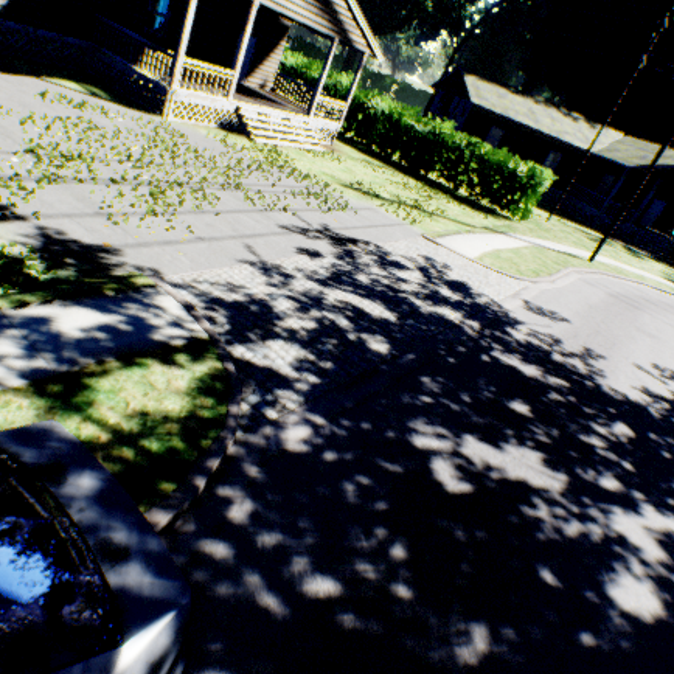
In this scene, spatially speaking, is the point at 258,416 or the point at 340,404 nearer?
the point at 258,416

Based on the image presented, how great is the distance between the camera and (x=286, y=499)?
506 centimetres

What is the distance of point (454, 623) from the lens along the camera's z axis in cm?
467

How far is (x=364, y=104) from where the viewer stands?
26.4m

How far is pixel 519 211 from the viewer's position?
76.8 ft

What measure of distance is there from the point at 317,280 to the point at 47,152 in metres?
6.35

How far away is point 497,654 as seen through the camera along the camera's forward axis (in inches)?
181

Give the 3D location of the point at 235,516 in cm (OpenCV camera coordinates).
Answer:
(-93, 159, 468)

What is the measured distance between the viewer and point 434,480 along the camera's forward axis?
612 cm

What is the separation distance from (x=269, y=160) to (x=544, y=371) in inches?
446

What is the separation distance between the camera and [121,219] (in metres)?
8.72

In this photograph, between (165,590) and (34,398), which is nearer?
(165,590)

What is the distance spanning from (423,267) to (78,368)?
9107mm

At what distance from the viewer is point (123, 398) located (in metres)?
5.19

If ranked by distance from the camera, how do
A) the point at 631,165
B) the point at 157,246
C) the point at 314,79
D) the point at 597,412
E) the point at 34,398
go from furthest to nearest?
the point at 631,165, the point at 314,79, the point at 597,412, the point at 157,246, the point at 34,398

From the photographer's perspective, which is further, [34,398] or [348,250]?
[348,250]

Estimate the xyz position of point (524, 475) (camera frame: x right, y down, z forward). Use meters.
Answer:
(2.48, 1.80, 6.89)

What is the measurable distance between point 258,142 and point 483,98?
2332cm

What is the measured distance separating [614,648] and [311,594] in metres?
3.06

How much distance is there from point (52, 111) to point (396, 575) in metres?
13.7

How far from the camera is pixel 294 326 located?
775 centimetres

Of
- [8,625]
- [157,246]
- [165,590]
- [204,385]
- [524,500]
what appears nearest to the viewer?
[8,625]

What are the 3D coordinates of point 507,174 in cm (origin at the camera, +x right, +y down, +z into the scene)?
(815, -789, 2334)
